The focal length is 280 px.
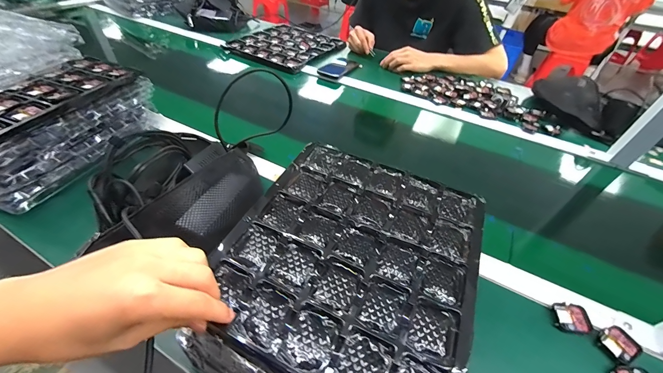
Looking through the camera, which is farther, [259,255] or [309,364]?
[259,255]

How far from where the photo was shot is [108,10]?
113.7 cm

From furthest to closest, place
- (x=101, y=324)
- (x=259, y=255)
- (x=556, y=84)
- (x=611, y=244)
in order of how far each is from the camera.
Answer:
1. (x=611, y=244)
2. (x=556, y=84)
3. (x=259, y=255)
4. (x=101, y=324)

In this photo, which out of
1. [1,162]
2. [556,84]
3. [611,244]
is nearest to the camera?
[1,162]

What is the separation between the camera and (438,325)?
0.272m

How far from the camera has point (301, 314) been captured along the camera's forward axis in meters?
0.273

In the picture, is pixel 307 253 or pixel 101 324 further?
pixel 307 253

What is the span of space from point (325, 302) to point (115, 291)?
6.81 inches

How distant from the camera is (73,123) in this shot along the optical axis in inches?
18.31

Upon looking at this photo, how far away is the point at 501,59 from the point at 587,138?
372 millimetres

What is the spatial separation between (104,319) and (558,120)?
3.514 ft

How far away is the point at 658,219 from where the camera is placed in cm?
103.7

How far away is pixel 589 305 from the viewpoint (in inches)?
15.72

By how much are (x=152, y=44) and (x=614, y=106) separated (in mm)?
1540

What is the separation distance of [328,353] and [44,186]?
1.748 ft

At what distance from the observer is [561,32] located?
7.011 ft

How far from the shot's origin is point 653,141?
57.4 cm

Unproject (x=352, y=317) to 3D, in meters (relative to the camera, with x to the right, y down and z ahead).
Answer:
(0.020, 0.124, 0.268)

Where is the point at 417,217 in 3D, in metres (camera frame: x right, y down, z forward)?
(0.111, 0.040, 0.365)

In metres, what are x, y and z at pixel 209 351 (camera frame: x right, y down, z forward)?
(-0.120, 0.162, 0.277)

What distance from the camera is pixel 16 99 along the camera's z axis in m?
0.453

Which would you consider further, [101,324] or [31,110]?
[31,110]

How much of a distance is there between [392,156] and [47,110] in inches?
43.68
